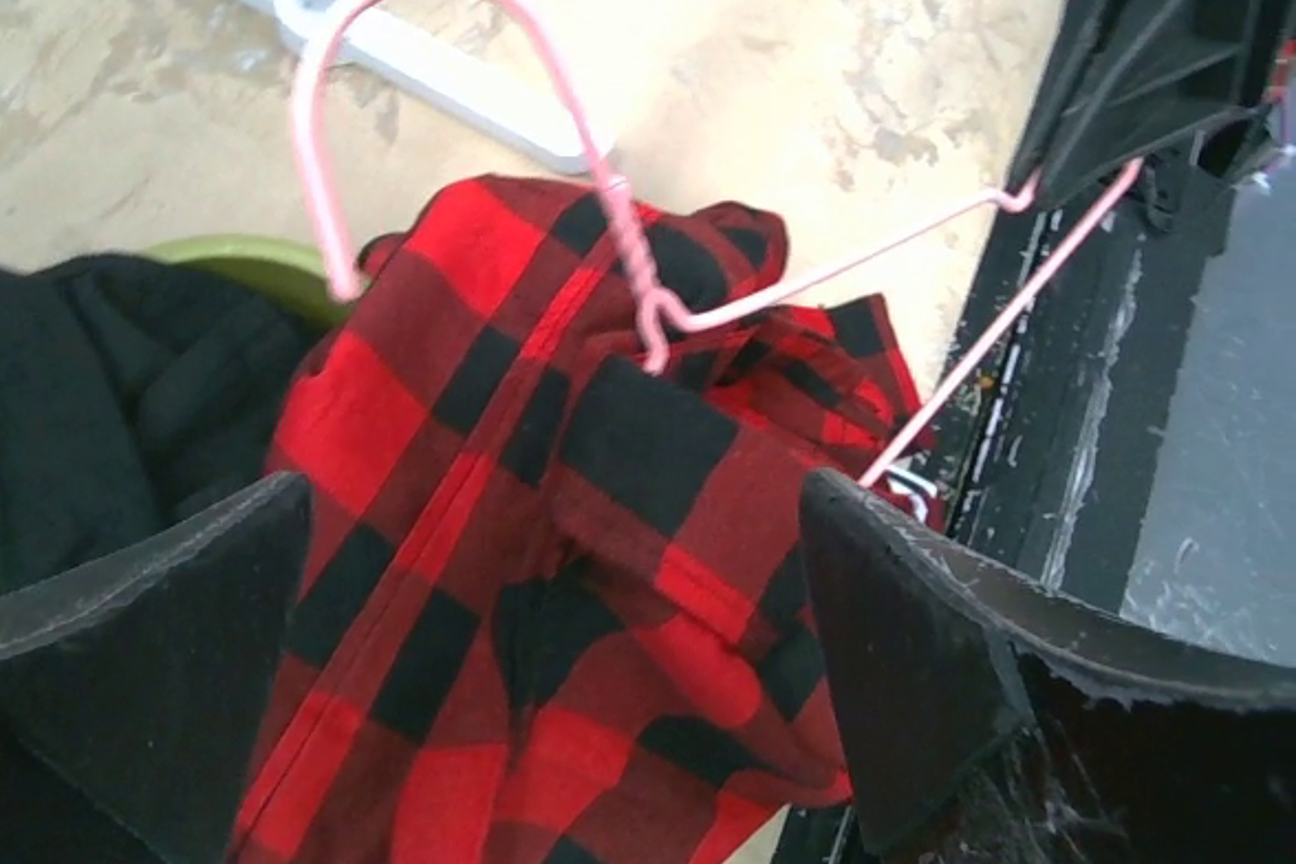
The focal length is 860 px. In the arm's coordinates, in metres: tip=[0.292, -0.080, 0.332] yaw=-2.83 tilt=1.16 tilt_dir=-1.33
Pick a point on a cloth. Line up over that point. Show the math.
Cloth: at (554, 660)
Going straight down, the gripper lands at: (512, 549)
Offset right in the picture ≈ 0.012 m
Offset up in the picture ≈ -0.030 m
Picture right, in the arm's axes = (cos(yaw), sin(yaw)) = (cos(-2.83), sin(-2.83)) = (-0.952, -0.307)
Picture up, in the arm's axes = (-sin(yaw), cos(yaw)) = (0.307, -0.952)
Move = offset right × picture right + offset up × picture up = 0.012 × (-0.952, -0.307) + (-0.030) × (0.307, -0.952) = (-0.021, 0.025) m
New position = tip + move = (0.292, -0.080) + (-0.021, 0.025) = (0.271, -0.055) m
Length of the move = √((-0.021)² + 0.025²) = 0.033 m
Already lined up (within 0.02 m)? 0.033 ≥ 0.02, so no
